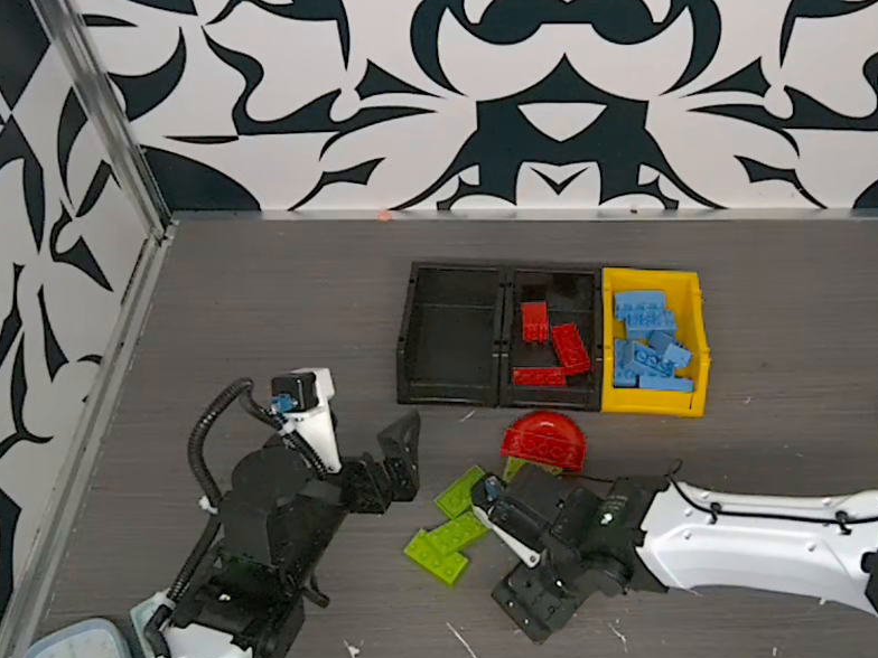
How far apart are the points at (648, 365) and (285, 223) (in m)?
0.588
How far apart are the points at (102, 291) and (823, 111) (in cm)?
102.2
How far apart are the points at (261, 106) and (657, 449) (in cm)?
68.6
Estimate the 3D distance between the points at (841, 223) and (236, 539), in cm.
98.1
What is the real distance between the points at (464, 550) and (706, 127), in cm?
66.4
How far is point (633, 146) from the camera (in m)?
1.191
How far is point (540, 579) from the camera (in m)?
0.787
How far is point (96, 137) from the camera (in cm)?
113.3
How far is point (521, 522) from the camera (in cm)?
70.2
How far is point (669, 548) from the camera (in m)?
0.596
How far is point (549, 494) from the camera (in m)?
0.696
